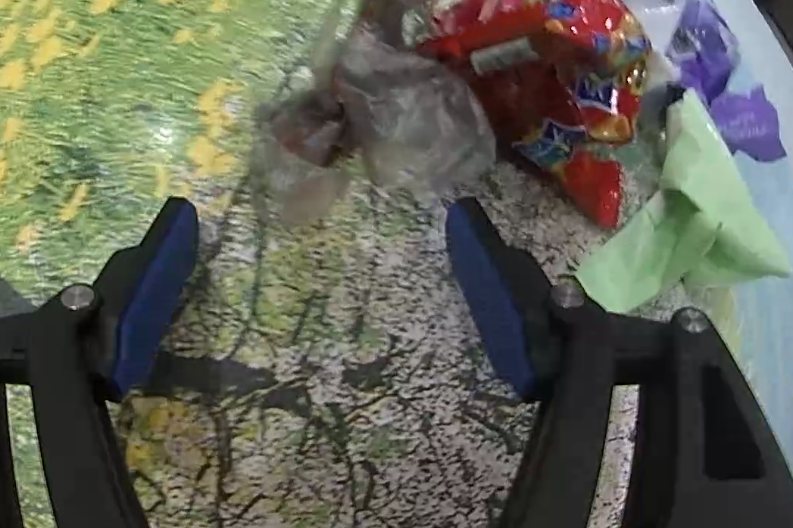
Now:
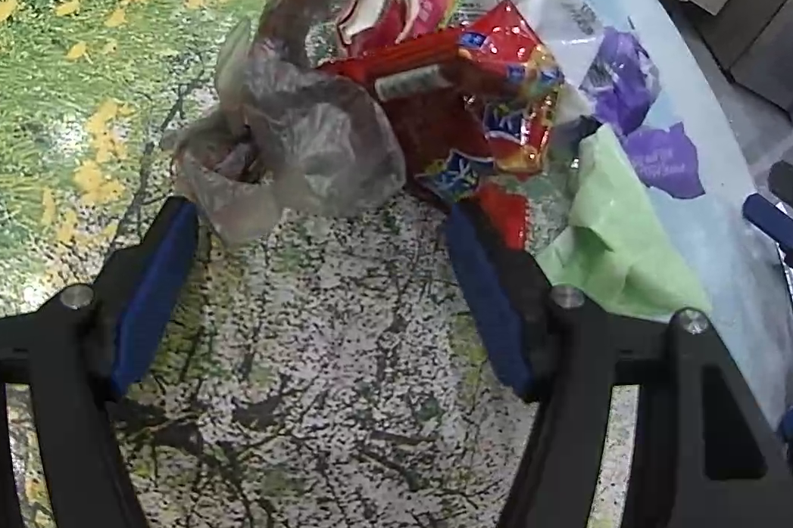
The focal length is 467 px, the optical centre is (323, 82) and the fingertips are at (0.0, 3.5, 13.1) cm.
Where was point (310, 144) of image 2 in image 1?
[403, 119]
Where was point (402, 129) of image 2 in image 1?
[498, 101]
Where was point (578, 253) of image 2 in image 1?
[669, 216]
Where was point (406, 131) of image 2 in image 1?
[502, 102]
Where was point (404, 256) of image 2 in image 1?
[506, 220]
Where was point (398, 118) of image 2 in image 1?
[493, 90]
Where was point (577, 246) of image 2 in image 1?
[668, 210]
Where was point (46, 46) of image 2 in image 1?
[151, 33]
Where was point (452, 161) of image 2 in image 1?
[547, 130]
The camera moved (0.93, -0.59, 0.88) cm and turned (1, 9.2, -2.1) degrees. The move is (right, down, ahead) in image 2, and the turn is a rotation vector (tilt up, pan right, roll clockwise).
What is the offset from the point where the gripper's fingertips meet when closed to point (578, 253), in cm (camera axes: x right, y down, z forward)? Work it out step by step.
Same point in image 1: (669, 216)
Lens distortion: too large to triangulate
Depth: about 14.1 cm
Right of the camera: about 9.1 cm
Down from the camera: about 6.1 cm
From the fingertips = (right, down, depth) - fingertips = (9.1, 6.1, 14.1) - (0.0, 3.5, 13.1) = (9.1, 2.6, 1.0) cm
Between the fingers? no
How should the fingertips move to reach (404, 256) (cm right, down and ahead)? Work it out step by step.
Same point in image 1: (506, 220)
Lens distortion: large, but it has little effect on this depth
Corrected for the turn = (506, 220) rotated by (-1, -9.2, 2.1) degrees = (420, 227)
Disparity in y = 227 - 256 = -29 px
Pixels from centre = 227 - 82 = 145 px
Depth = (focal length * move down - pixels from centre * move ahead) / disparity = (467 * (-0.59) - 145 * 0.88) / (-29) = (-275.53 - 127.6) / (-29) = -403.13 / (-29) = 13.9 cm
Right of the camera: about 2.6 cm
Down from the camera: about 5.5 cm
From the fingertips = (right, down, depth) - fingertips = (2.6, 5.5, 13.9) - (0.0, 3.5, 13.1) = (2.6, 2.0, 0.8) cm
Between the fingers? no
